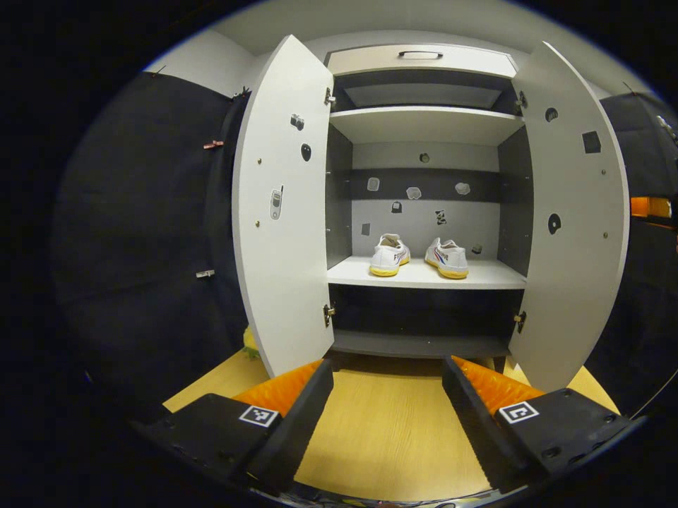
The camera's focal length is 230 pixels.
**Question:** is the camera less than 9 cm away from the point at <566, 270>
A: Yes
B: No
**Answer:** B

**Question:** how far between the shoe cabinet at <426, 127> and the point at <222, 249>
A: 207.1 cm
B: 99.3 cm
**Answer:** B

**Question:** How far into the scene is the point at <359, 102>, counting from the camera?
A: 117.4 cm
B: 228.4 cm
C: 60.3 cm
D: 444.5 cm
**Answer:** C

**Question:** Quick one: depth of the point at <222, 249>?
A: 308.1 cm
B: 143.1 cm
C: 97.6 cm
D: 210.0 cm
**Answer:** C

